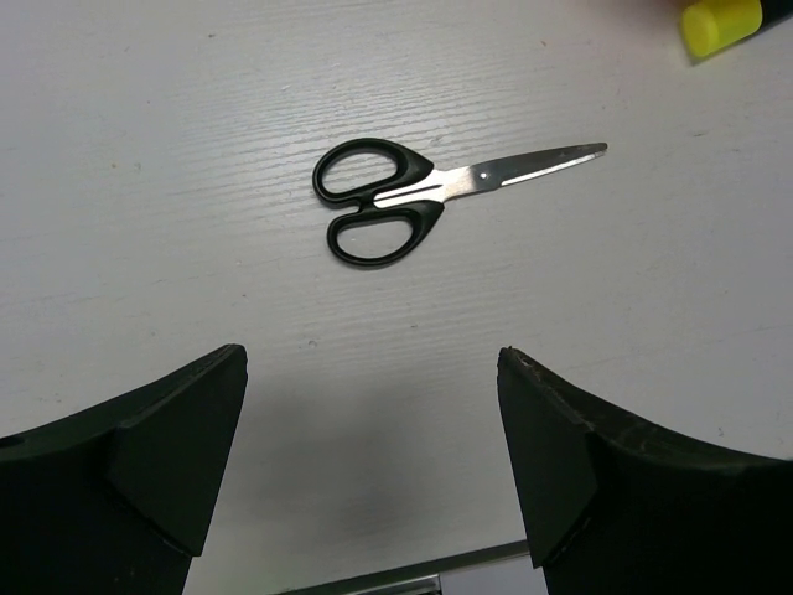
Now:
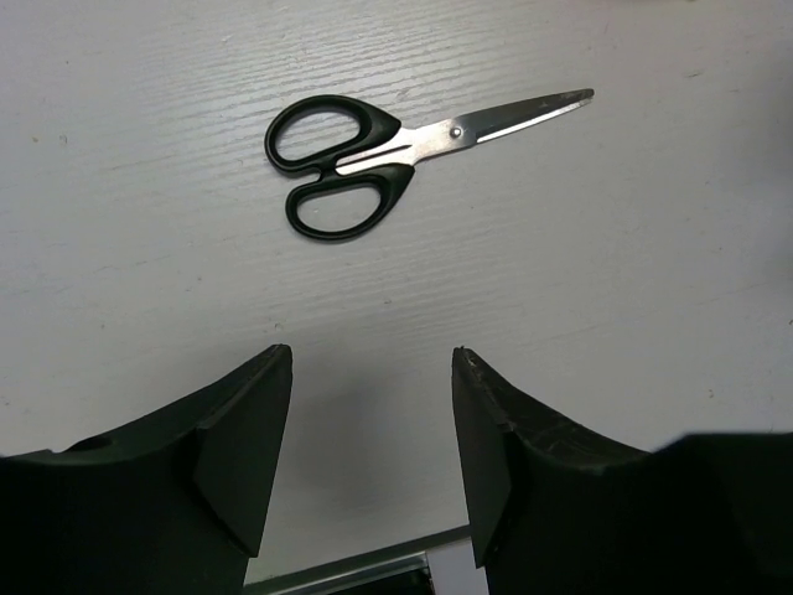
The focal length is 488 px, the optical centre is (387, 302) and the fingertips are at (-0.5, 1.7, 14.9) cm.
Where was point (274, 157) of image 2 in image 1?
[320, 189]
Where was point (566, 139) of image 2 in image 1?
[583, 186]
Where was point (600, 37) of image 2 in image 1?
[613, 99]
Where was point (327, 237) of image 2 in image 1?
[363, 263]
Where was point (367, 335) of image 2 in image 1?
[393, 356]
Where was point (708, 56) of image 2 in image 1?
[711, 119]
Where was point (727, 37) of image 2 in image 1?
[728, 103]
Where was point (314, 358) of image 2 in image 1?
[342, 376]
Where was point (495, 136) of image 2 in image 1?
[517, 181]
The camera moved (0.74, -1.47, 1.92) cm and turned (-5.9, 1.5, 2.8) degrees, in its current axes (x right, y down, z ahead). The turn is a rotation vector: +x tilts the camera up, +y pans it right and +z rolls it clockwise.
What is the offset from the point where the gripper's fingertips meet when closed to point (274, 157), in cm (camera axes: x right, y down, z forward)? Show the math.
Same point in image 1: (320, 189)
Lens distortion: small
Without the rotation = (320, 189) rotated by (5.9, -1.5, -2.8) degrees = (298, 138)
Shift in x = 298 - 274 = 24 px
Pixels from centre = 298 - 387 = -89 px
Depth = (focal length · move right - pixels from centre · move ahead) / shift = (488 · 0.74 - (-89) · 1.92) / 24 = (361.12 - (-170.88)) / 24 = 532 / 24 = 22.2 cm
Right of the camera = (x - centre x) · depth / focal length = (274 - 387) · 22.2 / 488 = -5.1 cm
Down from the camera = (y - centre y) · depth / focal length = (157 - 302) · 22.2 / 488 = -6.6 cm
From the fingertips = (right, down, depth) - fingertips = (-5.1, -6.6, 22.2) - (-0.5, 1.7, 14.9) = (-4.6, -8.3, 7.3) cm
Is that point where the fingertips would close? no
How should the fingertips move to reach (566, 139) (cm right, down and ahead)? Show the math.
Same point in image 1: (583, 186)
Lens distortion: small
Without the rotation = (583, 186) rotated by (5.9, -1.5, -2.8) degrees = (567, 123)
Shift in y = 123 - 139 = -16 px
Pixels from centre = 123 - 302 = -179 px
Depth = (focal length · move down - pixels from centre · move ahead) / shift = (488 · (-1.47) - (-179) · 1.92) / (-16) = (-717.36 - (-343.68)) / (-16) = -373.68 / (-16) = 23.4 cm
Right of the camera ≈ 8.7 cm
Down from the camera ≈ -7.8 cm
From the fingertips = (right, down, depth) - fingertips = (8.7, -7.8, 23.4) - (-0.5, 1.7, 14.9) = (9.2, -9.5, 8.5) cm
Is that point where the fingertips would close? no
